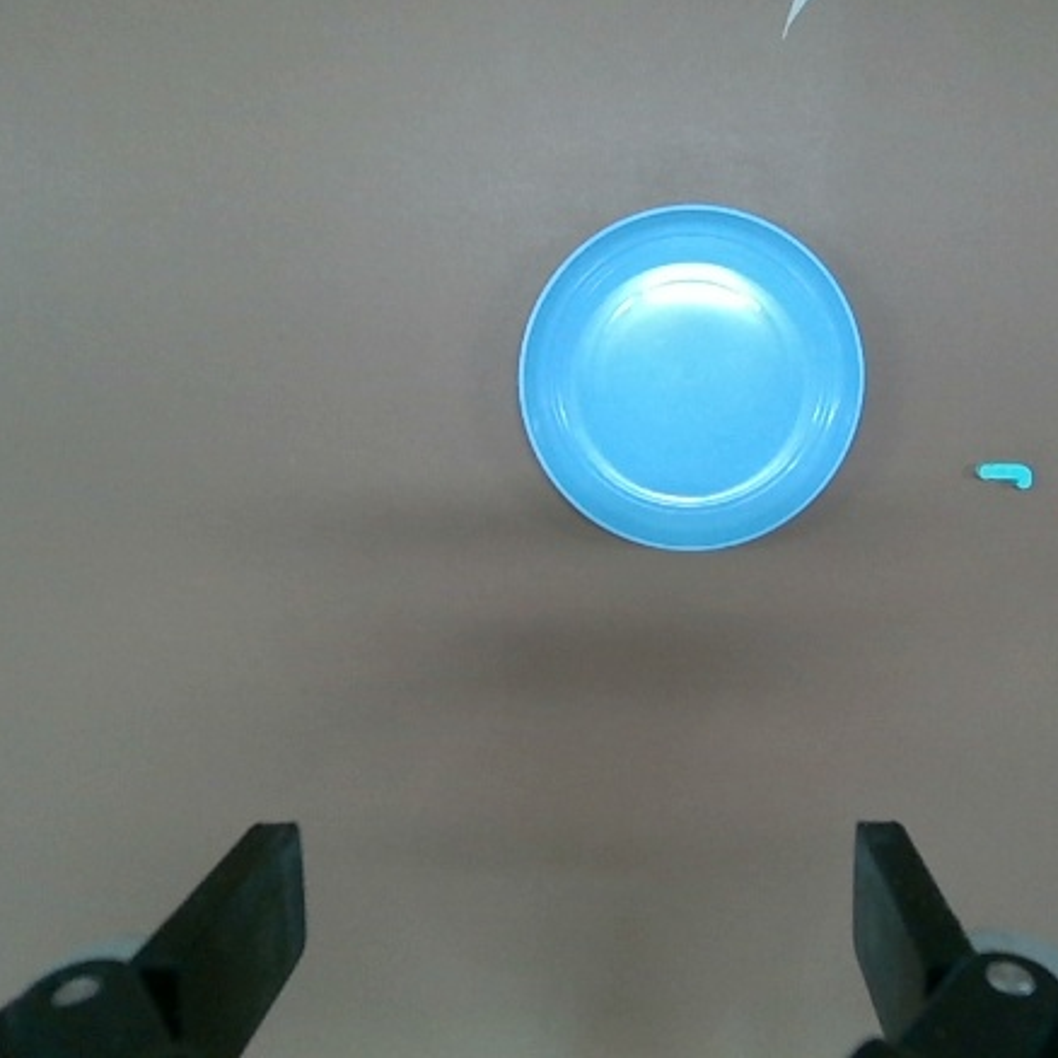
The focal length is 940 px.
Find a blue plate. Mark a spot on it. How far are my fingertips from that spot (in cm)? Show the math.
Where the fingertips would meet: at (581, 842), depth ≈ 16.4 cm
Blue plate: at (689, 356), depth ≈ 54.7 cm
Ahead = object depth - fingertip depth = 54.7 - 16.4 = 38.3 cm
Right of the fingertips ≈ 3.9 cm
Down from the fingertips ≈ -14.0 cm
Total distance = √(ahead² + right² + down²) = √(38.3² + 3.9² + (-14.0)²) = 41.0 cm
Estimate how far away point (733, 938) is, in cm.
62.3
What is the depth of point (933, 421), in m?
0.565
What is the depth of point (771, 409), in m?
0.553
